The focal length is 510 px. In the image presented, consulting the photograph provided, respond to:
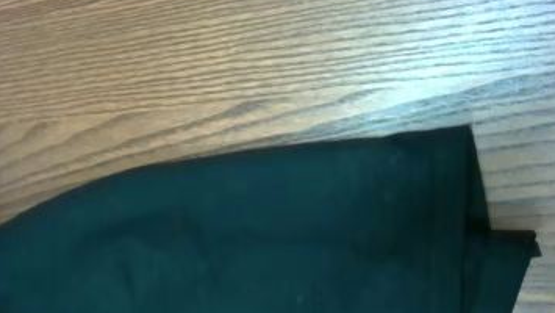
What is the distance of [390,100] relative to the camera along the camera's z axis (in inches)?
11.88

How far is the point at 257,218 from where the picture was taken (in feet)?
1.099

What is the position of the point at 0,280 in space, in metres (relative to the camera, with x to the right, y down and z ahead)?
(-0.230, 0.103, 0.410)

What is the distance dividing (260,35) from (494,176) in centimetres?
16.5

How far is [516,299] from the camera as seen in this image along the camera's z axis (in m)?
0.283

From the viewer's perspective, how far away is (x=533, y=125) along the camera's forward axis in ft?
0.901

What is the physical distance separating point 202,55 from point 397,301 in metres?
0.203

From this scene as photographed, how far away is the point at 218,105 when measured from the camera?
1.128ft

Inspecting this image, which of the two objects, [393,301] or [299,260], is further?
[299,260]

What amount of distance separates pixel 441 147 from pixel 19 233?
33.0 centimetres

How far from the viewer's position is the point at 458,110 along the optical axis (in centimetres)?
28.8

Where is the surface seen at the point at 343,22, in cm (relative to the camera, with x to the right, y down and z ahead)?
(3.9, -8.0, 30.9)

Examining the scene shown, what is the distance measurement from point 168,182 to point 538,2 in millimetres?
251

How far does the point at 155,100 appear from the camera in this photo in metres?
0.362

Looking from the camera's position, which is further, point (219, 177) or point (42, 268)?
point (42, 268)

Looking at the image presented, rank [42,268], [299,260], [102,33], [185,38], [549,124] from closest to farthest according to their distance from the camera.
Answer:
[549,124] → [299,260] → [185,38] → [102,33] → [42,268]

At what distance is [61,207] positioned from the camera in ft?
1.284

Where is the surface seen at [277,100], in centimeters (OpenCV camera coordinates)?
(0.0, -3.5, 32.8)

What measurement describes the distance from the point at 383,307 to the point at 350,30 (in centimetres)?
16.9

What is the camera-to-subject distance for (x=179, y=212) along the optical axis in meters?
0.356

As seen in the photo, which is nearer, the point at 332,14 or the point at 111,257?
the point at 332,14

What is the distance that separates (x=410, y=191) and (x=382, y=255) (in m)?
0.043

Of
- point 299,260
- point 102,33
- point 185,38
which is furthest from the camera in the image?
point 102,33
